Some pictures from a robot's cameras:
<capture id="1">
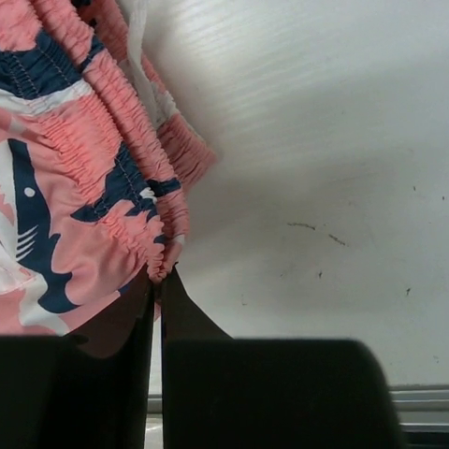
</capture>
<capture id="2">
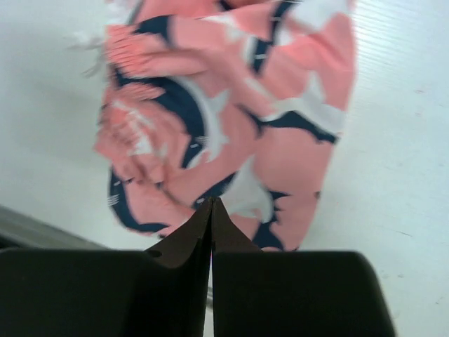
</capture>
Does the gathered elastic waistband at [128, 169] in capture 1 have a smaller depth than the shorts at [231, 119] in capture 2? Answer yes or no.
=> yes
